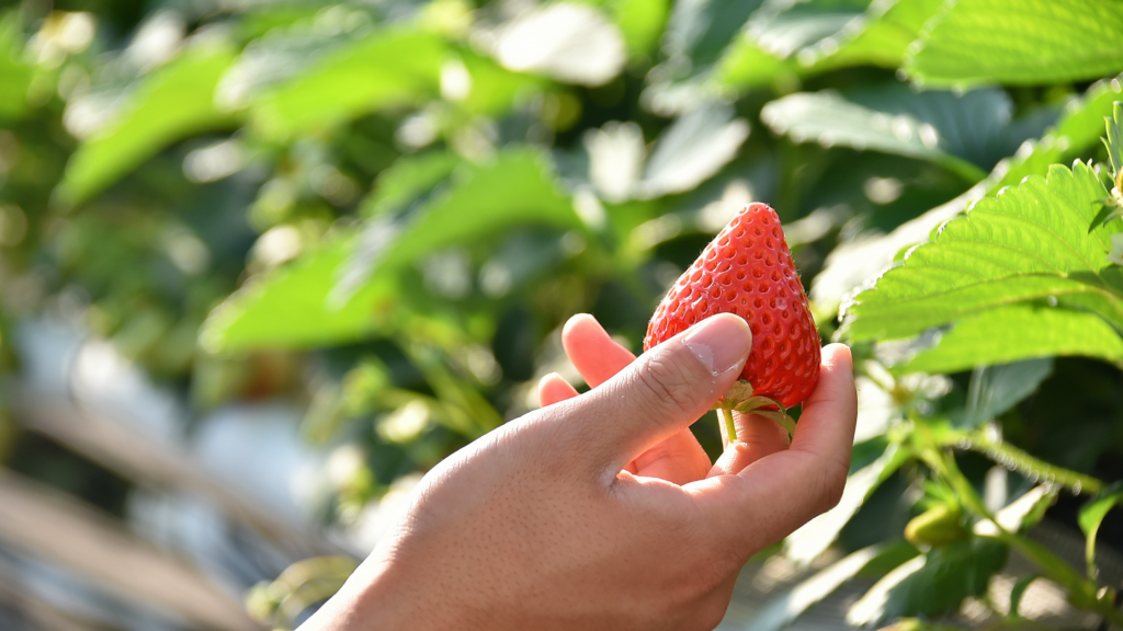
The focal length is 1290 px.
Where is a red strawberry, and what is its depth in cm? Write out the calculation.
Location: (753, 298)
Opposite edges: (717, 234), (794, 403)
Apparent size = √((794 − 717)² + (403 − 234)²) = 186 px
Actual size ≈ 4.6 cm
Distance = focal length × actual size ÷ apparent size = 1290 × 4.6 ÷ 186 = 31.9 cm
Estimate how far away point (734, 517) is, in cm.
30.9
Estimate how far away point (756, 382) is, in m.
0.319
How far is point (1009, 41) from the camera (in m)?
0.337
